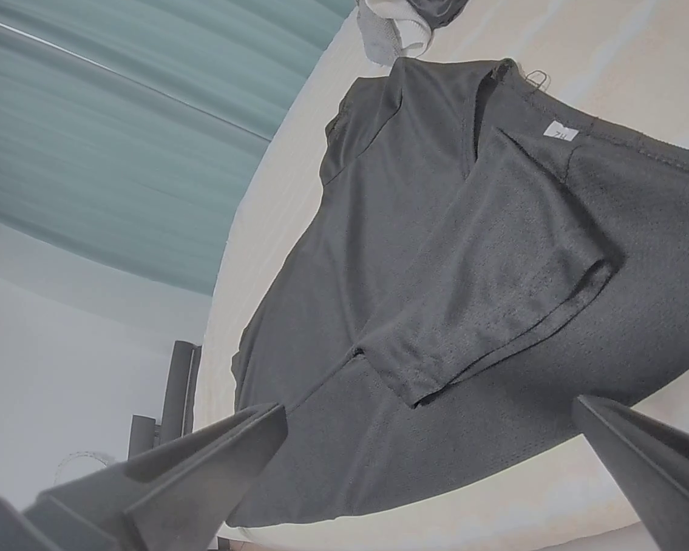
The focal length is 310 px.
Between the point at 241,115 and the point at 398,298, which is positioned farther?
the point at 241,115

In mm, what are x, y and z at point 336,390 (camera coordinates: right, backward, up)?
(-8, -239, -88)

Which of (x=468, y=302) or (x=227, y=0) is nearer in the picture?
(x=468, y=302)

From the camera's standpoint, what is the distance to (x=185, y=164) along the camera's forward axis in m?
1.830

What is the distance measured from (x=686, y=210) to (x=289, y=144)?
913 mm

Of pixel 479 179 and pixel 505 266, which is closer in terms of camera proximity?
pixel 505 266

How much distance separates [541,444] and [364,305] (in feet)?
0.536

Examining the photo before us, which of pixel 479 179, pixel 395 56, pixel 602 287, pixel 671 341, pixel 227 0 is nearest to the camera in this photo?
pixel 671 341

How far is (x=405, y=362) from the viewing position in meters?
0.163

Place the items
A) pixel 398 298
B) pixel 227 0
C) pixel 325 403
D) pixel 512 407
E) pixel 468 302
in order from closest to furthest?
1. pixel 512 407
2. pixel 468 302
3. pixel 398 298
4. pixel 325 403
5. pixel 227 0

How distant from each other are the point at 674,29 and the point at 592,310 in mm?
150

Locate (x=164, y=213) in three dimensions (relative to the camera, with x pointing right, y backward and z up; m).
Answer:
(-1.271, -2.101, 0.400)

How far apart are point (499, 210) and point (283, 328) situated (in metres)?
0.319

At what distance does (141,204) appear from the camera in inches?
79.63

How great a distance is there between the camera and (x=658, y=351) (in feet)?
0.223

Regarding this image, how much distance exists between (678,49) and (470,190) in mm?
136

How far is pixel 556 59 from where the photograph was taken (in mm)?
135

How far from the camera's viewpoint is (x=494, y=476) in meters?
0.116

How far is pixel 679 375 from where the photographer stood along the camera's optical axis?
6.2 cm

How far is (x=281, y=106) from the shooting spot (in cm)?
159.2

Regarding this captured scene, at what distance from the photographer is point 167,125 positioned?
1631mm

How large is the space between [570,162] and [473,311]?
0.266ft

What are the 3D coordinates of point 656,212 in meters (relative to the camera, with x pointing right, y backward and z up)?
(0.107, -0.073, 0.021)
